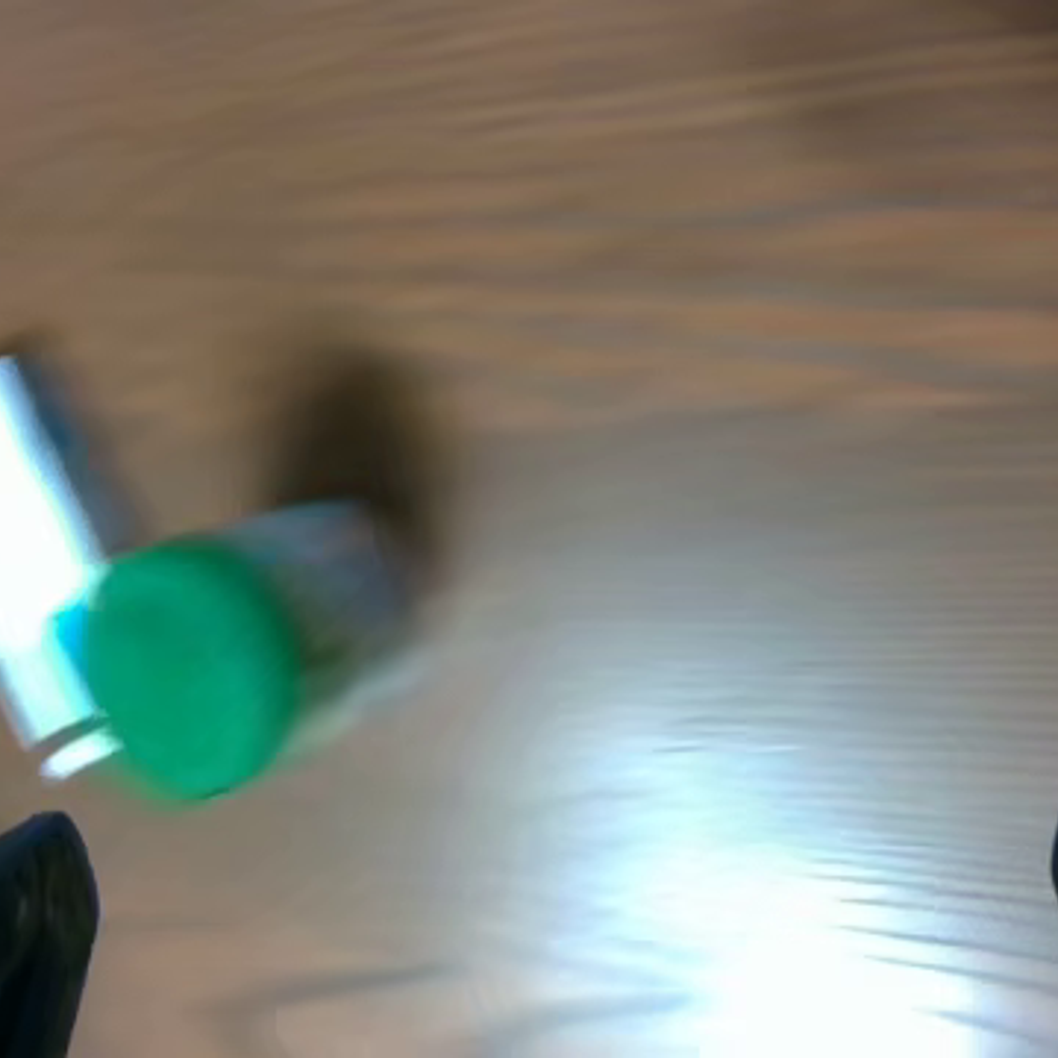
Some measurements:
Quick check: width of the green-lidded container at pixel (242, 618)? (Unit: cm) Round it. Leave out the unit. 6
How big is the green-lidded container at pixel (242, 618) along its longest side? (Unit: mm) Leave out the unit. 90
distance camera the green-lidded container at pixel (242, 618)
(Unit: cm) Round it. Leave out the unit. 23
